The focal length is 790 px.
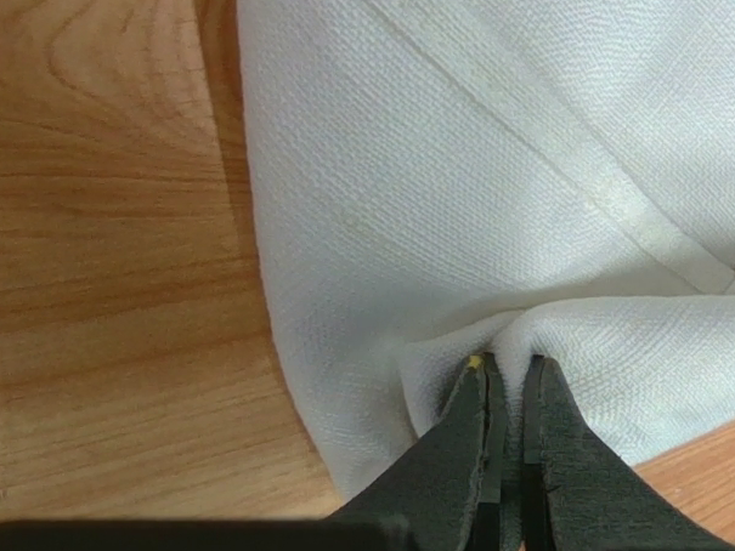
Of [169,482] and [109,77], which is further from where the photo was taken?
[169,482]

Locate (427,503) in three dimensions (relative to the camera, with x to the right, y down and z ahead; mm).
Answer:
(6, 23, 80)

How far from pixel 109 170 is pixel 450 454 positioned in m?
0.063

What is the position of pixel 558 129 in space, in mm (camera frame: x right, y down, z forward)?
(36, -27, 143)

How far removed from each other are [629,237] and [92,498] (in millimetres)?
110

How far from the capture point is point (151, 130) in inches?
4.71

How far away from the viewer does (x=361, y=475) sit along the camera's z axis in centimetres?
15.3

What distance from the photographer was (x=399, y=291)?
142 millimetres

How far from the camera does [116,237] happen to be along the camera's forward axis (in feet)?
0.405

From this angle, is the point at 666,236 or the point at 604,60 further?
the point at 666,236

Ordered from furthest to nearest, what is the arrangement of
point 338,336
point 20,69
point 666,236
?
1. point 666,236
2. point 338,336
3. point 20,69

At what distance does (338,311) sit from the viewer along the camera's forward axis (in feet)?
0.455

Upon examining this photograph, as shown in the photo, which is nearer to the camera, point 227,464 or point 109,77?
point 109,77

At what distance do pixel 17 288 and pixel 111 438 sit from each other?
2.9 centimetres

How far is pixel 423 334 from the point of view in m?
0.147

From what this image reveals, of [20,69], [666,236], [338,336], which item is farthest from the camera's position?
[666,236]

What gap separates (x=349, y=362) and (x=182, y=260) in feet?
0.111

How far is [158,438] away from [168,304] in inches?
0.95

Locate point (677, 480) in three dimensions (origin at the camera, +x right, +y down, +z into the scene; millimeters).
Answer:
(84, 56, 204)

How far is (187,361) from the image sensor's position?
0.135 meters

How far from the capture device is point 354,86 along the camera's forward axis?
0.125 meters

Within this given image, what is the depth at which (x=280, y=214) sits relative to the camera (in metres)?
0.128

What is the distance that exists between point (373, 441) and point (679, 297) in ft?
0.228
